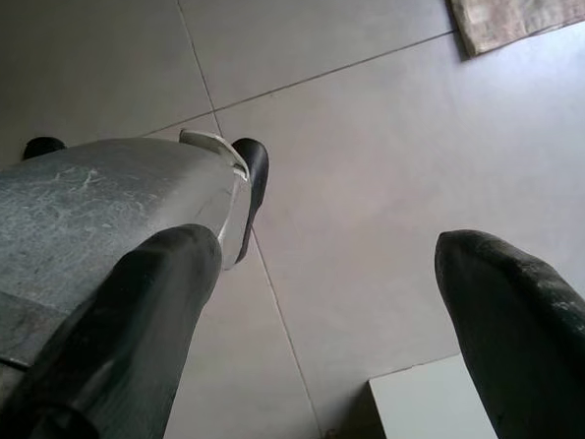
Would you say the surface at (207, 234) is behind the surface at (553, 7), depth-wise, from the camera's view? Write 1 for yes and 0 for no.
0
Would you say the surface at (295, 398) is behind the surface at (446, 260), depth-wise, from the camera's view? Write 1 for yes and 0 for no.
1
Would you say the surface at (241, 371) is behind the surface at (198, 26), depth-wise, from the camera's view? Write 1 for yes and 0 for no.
1
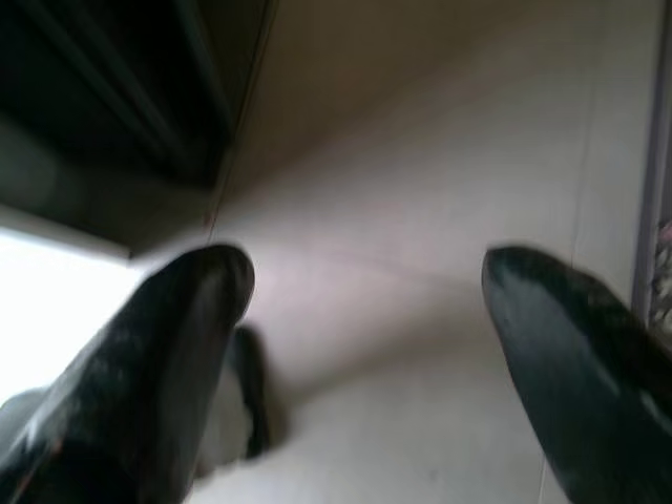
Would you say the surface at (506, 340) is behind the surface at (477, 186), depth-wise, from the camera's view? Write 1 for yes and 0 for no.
0
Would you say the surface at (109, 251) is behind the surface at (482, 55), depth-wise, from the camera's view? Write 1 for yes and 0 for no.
0
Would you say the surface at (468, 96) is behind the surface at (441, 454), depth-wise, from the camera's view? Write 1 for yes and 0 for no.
1
